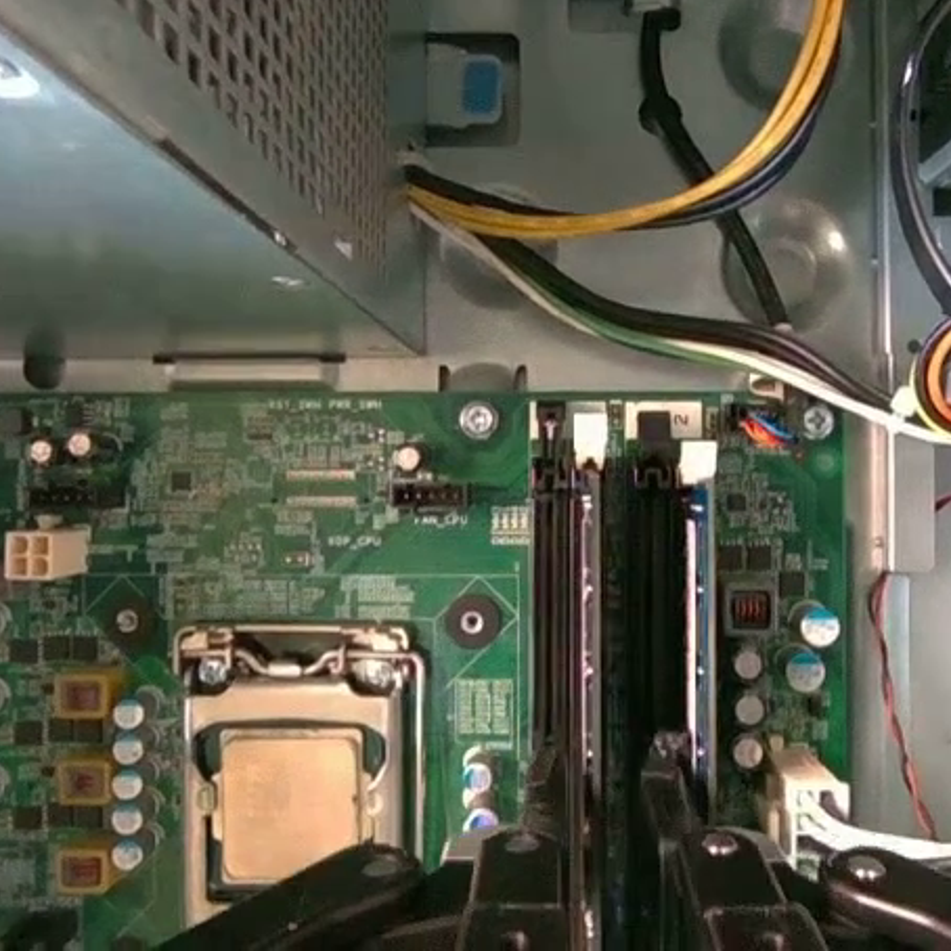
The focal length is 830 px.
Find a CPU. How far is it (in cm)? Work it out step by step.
Location: (296, 794)
Endpoints: (213, 807), (360, 803)
Size in pixels = sqrt((360 - 213)^2 + (807 - 803)^2) = 147 px
True size: about 3.1 cm
Depth = focal length * true size / size in pixels = 830 * 3.1 / 147 = 17.5 cm
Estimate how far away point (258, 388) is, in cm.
18.5
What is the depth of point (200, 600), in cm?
18.0
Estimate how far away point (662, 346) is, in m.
0.17
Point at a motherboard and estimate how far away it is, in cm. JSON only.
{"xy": [267, 514], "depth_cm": 18.1}
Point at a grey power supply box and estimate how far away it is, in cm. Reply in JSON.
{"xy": [120, 135], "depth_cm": 6.2}
